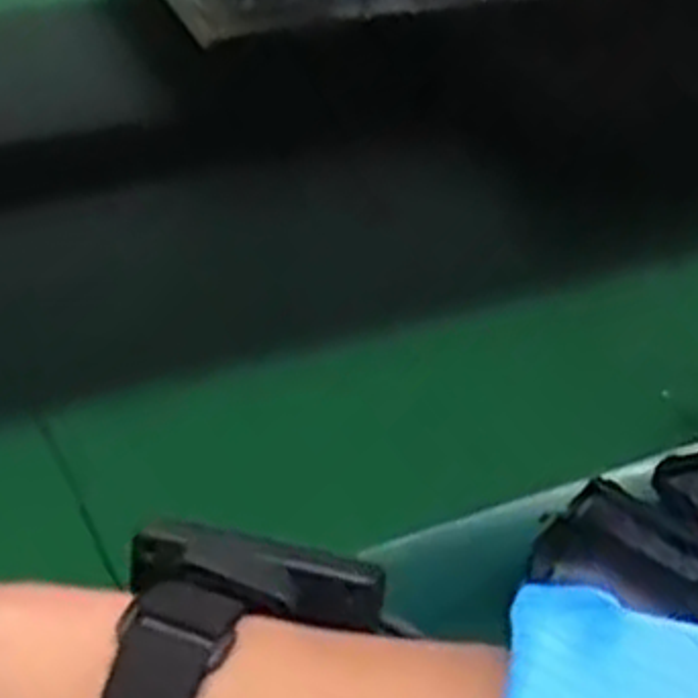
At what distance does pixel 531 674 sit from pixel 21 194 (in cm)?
60.8

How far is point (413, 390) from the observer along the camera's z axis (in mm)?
659

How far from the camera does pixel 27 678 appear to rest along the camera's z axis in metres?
0.332

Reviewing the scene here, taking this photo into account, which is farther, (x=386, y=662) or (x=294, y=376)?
(x=294, y=376)

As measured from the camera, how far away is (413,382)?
2.161 ft

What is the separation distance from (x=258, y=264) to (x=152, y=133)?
98mm

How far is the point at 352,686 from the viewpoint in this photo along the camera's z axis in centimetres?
33.5

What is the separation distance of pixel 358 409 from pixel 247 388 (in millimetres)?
53

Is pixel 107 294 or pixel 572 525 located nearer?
pixel 572 525

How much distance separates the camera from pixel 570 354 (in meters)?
0.673

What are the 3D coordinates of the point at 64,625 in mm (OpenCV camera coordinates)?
(-69, 68, 343)

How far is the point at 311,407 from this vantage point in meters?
0.643

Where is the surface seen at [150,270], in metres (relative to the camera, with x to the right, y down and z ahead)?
(-0.122, -0.048, 0.858)

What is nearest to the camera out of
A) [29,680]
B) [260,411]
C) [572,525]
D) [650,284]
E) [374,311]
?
[29,680]

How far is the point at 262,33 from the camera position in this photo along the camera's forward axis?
0.772 m

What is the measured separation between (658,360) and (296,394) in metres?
0.171

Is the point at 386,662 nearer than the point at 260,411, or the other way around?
the point at 386,662

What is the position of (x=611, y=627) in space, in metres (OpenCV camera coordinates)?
(0.061, 0.064, 0.322)

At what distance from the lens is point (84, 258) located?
2.824ft

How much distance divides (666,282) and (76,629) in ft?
1.449

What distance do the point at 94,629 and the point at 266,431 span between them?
29.7cm

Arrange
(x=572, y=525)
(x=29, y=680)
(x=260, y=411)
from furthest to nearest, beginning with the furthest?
(x=260, y=411) → (x=572, y=525) → (x=29, y=680)

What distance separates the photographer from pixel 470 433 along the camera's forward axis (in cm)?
65.7
